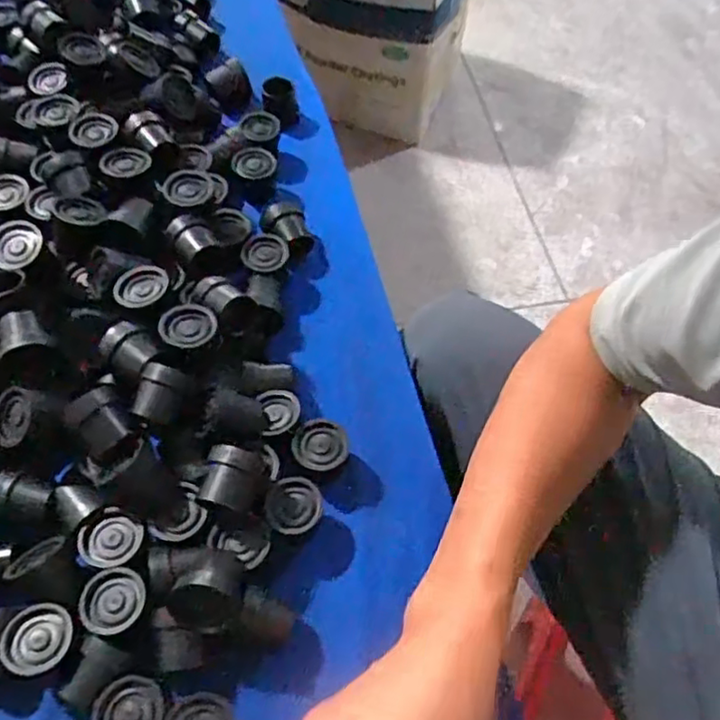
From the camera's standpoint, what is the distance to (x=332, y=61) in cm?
141.5

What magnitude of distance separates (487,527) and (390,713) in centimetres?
10.8

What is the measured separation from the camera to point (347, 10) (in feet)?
4.43

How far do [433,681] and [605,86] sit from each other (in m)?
1.74

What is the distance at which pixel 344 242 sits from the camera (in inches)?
21.28

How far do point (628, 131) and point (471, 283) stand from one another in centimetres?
66.9

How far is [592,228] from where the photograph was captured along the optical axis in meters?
1.47

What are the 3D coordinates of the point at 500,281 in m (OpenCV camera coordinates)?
(0.306, -0.170, 1.390)

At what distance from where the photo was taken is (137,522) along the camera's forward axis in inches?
14.75

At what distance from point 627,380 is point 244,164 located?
335 millimetres

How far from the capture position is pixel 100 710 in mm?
324

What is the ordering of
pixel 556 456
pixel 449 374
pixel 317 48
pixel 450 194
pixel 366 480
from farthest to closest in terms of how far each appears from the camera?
pixel 450 194, pixel 317 48, pixel 449 374, pixel 366 480, pixel 556 456

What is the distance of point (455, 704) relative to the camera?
0.29m

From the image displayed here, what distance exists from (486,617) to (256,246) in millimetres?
306

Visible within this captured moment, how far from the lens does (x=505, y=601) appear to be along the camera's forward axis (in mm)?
318

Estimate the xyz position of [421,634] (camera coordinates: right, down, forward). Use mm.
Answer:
(31, 140, 320)

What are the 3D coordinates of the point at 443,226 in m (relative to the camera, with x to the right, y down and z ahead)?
(0.194, -0.308, 1.487)

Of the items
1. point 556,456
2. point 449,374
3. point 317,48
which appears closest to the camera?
point 556,456

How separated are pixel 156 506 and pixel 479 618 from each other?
19.6 centimetres

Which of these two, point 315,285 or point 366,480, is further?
point 315,285

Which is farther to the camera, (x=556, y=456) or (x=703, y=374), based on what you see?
(x=556, y=456)

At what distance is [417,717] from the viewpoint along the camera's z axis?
10.99 inches

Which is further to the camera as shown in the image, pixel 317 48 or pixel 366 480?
pixel 317 48
